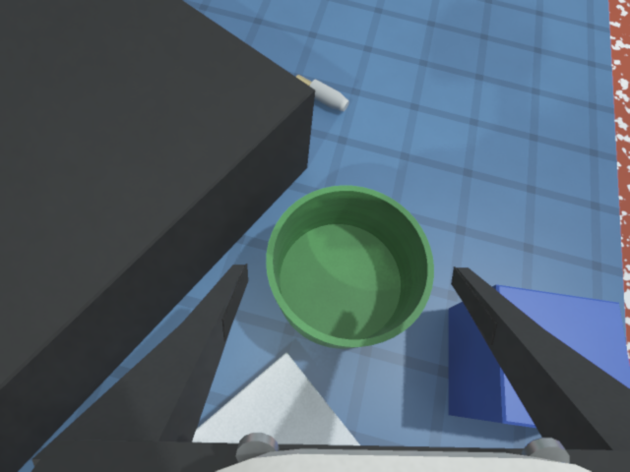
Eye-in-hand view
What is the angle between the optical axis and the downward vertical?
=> 22 degrees.
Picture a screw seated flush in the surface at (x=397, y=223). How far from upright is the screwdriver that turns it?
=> 86 degrees.
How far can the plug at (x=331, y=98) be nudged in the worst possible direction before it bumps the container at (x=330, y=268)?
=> 2.6 inches.
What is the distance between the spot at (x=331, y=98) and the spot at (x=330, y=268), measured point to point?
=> 3.8 inches.
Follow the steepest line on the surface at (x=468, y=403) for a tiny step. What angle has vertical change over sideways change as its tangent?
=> 90 degrees.
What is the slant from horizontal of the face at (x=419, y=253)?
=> 85 degrees.
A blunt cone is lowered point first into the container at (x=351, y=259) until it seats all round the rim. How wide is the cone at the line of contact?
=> 2.4 inches.
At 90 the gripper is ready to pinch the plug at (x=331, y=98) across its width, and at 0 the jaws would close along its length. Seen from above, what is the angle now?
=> 31 degrees.
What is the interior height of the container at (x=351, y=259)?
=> 1.2 inches.
